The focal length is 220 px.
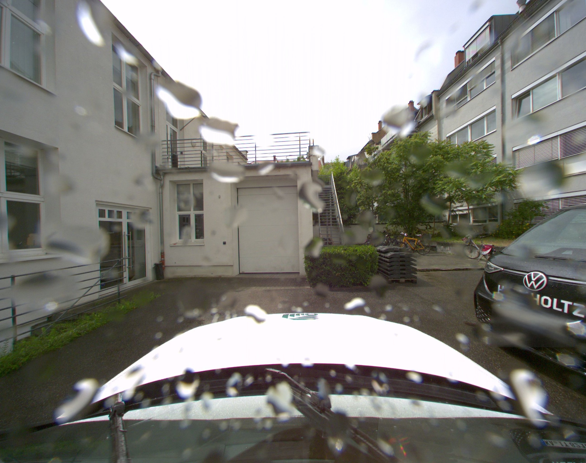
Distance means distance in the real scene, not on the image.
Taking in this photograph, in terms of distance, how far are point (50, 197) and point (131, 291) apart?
119 inches

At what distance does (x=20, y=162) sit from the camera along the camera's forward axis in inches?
190

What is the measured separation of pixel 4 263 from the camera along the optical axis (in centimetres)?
403

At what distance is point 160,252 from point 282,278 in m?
4.68

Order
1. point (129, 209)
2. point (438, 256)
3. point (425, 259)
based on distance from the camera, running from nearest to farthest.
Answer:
point (129, 209) < point (425, 259) < point (438, 256)

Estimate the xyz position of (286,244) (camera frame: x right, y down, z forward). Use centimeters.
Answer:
(-42, 56, 865)

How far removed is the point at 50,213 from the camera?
16.6ft

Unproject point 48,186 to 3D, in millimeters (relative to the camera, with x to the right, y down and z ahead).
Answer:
(-5766, -999, 5075)

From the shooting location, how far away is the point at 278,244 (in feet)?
28.5

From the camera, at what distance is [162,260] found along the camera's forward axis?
8.10 meters

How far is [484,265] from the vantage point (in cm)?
321

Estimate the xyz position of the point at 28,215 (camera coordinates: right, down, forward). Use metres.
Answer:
(-7.03, -0.38, 5.74)

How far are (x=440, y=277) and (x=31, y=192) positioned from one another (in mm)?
11589

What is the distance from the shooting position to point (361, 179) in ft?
45.4

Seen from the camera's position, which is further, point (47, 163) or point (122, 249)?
point (122, 249)

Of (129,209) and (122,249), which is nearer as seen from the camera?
(129,209)

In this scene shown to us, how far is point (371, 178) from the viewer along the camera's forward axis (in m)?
13.0

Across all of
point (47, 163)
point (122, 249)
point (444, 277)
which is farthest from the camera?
point (122, 249)

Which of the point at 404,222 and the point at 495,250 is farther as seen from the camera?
the point at 404,222

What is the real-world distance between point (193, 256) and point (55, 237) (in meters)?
3.63

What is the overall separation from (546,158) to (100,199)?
19320 millimetres

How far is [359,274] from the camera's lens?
5.82 metres

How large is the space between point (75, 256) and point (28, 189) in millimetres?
2493
